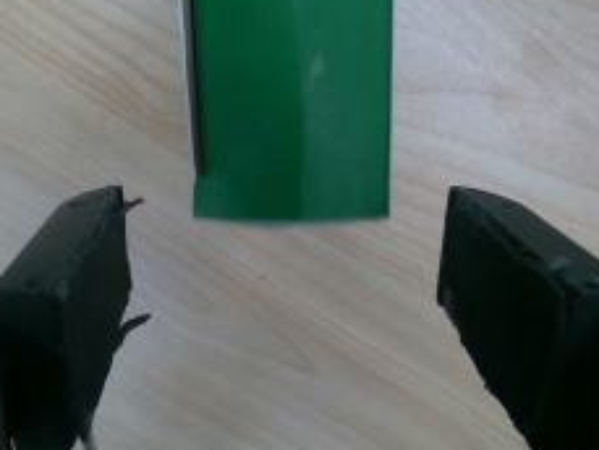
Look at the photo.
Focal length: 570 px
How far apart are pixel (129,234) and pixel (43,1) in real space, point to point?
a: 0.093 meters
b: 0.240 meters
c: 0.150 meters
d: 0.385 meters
a: 0.093 meters
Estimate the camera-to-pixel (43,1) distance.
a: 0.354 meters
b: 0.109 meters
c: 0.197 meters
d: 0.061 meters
c: 0.197 meters
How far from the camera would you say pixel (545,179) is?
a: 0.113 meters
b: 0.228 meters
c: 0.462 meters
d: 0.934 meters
b: 0.228 meters
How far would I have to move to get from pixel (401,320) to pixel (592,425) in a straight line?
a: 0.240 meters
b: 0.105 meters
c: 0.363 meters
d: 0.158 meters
d: 0.158 meters
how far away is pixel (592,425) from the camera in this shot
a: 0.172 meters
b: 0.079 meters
b: 0.079 meters
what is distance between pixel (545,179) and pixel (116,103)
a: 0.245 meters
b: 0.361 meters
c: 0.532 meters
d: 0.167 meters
d: 0.167 meters
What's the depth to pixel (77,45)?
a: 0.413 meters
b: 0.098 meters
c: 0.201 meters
c: 0.201 meters
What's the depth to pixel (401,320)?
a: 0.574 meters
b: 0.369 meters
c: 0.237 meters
c: 0.237 meters
